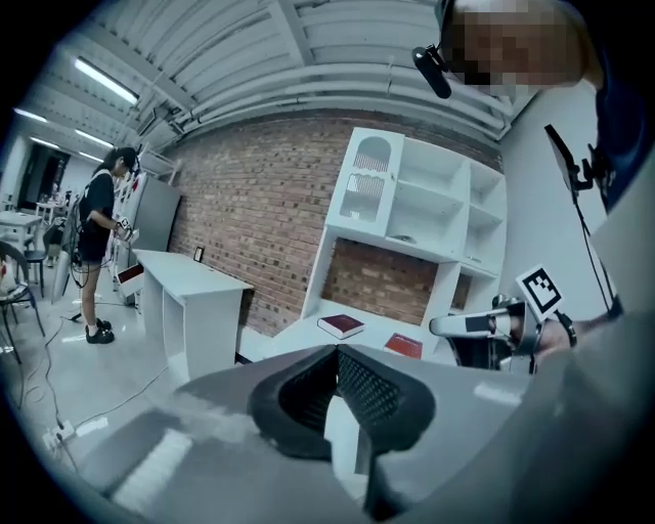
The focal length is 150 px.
**Report the depth value at the surface at [434, 258].**
76.0cm.

**When you look at this photo, can you tell me which of the two, the surface at [391, 191] or the surface at [422, 311], is positioned farther away from the camera that took it?**
The surface at [422, 311], it's more distant.

**Find the depth of the surface at [304, 260].**
Maybe 108.3cm.

**From the camera's point of view, is the surface at [317, 260] more than 30cm away?**
Yep.

